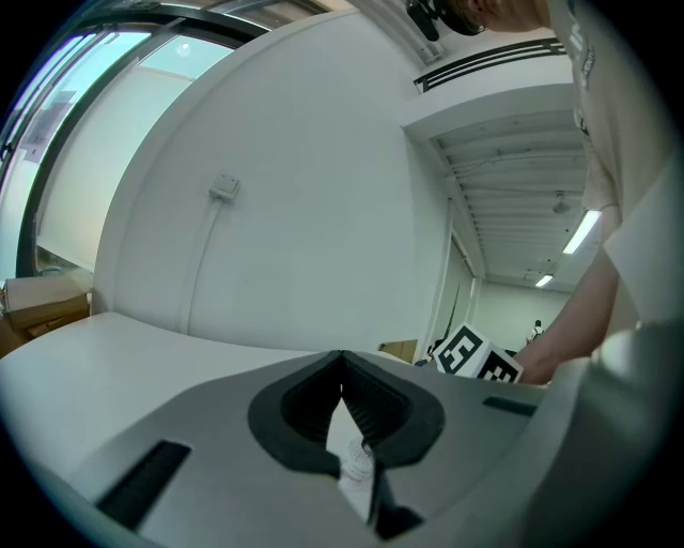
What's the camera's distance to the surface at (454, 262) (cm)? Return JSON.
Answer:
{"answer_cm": 256.7}
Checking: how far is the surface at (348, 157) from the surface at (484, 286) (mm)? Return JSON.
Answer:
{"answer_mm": 5625}
